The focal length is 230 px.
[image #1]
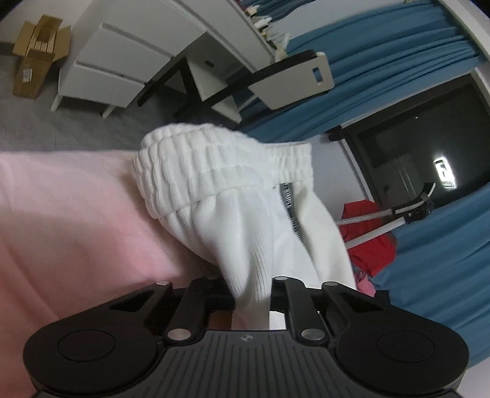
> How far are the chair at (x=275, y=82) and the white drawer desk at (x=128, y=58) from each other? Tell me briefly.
roughly 25.5 in
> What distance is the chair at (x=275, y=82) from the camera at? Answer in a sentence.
It's 36.1 in away.
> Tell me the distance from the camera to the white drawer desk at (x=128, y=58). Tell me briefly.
Looks like 26.1 in.
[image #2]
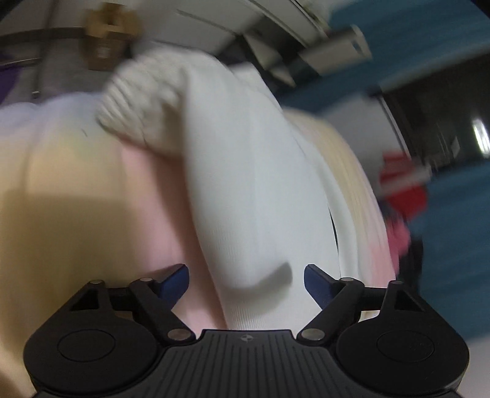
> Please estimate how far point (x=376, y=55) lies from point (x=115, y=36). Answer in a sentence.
That's roughly 71.9 in.
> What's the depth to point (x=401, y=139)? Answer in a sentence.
I'd estimate 56.5 in.
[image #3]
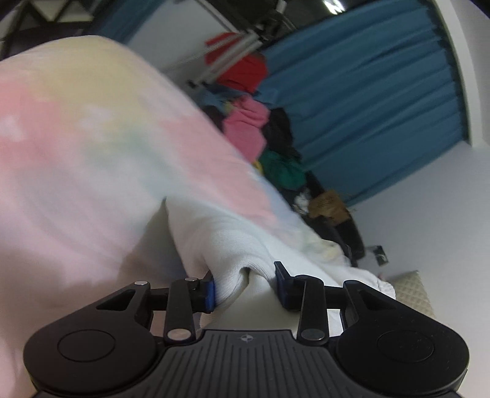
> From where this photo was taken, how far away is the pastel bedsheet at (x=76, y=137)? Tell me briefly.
About 10.4 in.
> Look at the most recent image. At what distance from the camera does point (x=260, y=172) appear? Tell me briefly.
51.7 in from the camera.
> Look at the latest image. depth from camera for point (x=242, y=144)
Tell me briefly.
Maybe 50.8 in.
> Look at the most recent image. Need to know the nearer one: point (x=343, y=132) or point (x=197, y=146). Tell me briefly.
point (x=197, y=146)
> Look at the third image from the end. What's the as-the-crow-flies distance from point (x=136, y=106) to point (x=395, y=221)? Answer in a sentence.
It's about 61.6 in.
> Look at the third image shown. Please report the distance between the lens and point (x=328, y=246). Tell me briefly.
About 37.8 in.
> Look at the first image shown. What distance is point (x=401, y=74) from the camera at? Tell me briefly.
46.5 in or so.
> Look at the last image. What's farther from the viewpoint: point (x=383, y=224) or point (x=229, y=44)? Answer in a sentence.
My answer is point (x=383, y=224).
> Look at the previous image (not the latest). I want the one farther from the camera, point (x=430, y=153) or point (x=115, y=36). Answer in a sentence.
Point (x=430, y=153) is further away.
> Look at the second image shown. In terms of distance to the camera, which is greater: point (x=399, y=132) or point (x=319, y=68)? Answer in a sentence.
Point (x=399, y=132) lies farther out.
